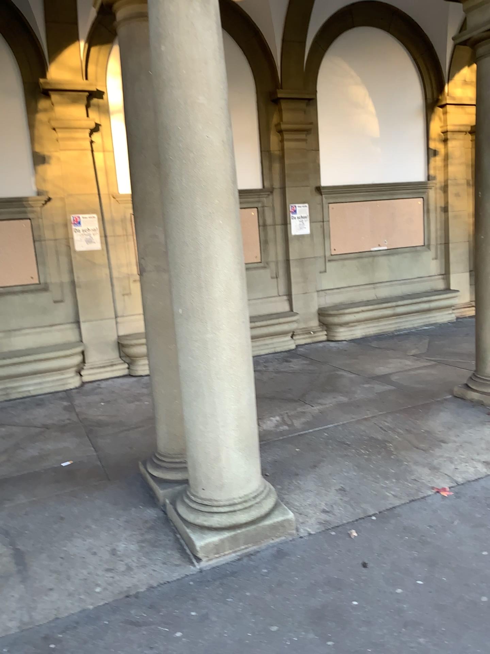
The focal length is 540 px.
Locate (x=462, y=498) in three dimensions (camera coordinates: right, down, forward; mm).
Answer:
(1279, 1045, 3174)

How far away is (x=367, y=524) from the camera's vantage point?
3.01 metres

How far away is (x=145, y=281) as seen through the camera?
11.2 ft

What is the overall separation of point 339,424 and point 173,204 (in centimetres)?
258

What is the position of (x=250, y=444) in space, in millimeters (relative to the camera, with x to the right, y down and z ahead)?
(34, 683, 2967)

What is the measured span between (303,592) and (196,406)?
1.02 metres

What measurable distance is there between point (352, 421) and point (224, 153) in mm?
2688

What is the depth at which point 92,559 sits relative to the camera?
2.86 metres

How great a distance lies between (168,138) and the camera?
8.65 ft

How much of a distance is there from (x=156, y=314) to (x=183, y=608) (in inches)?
64.9

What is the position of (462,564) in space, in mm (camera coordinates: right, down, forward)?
(1043, 1170, 2590)

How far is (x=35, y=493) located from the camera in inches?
145

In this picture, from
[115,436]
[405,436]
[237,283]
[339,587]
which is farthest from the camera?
[115,436]

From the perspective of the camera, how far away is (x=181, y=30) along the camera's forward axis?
2562 mm

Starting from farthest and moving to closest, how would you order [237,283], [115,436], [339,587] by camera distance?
[115,436] → [237,283] → [339,587]

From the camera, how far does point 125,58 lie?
3.21m

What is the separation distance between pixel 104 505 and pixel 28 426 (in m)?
1.74

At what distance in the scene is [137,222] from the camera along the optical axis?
11.0ft

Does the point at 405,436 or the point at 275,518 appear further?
the point at 405,436

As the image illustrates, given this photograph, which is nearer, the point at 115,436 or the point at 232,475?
the point at 232,475

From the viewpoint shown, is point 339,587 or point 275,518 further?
point 275,518

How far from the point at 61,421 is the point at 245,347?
275 cm

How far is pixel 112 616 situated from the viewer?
2408 mm
